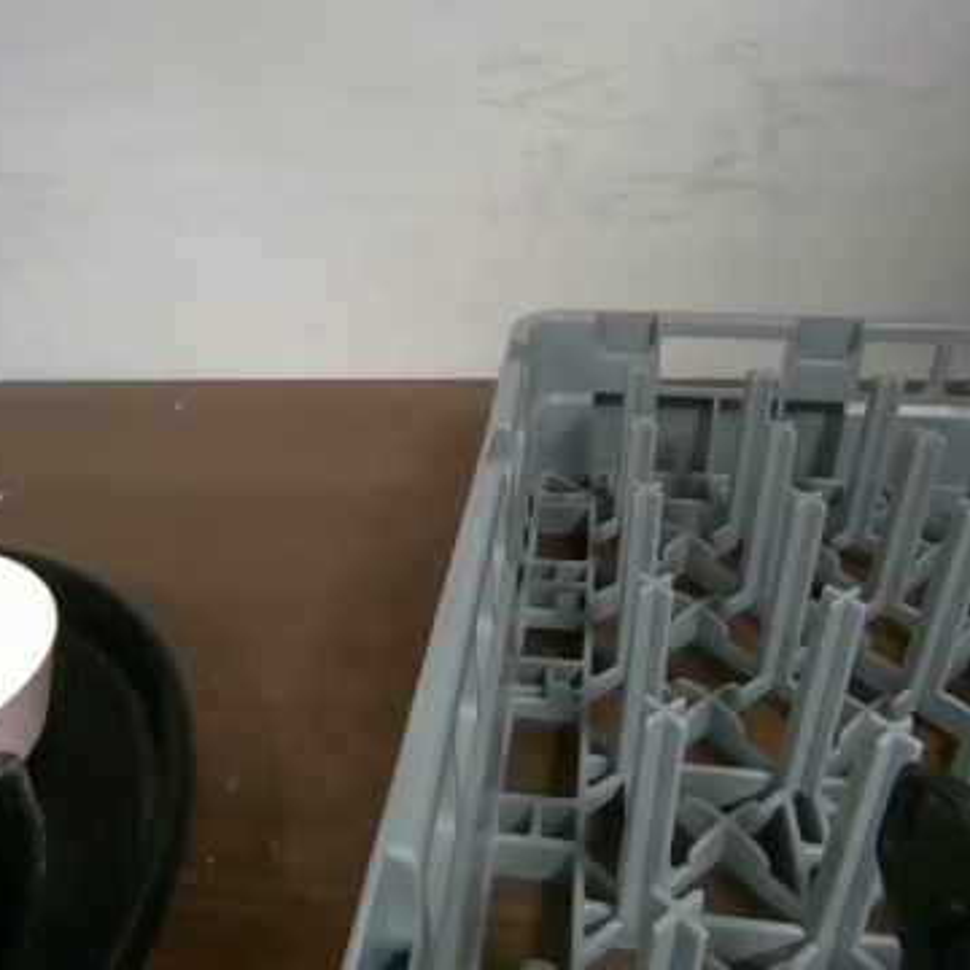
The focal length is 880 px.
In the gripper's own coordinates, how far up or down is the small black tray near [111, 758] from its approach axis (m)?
The up/down offset of the small black tray near [111, 758] from the tool axis, in the gripper's own frame, is 0.156 metres down.

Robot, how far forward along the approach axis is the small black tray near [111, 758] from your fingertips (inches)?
The small black tray near [111, 758] is 7.0 inches ahead.

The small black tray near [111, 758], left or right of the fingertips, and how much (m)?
Roughly 0.126 metres to the left for the small black tray near [111, 758].

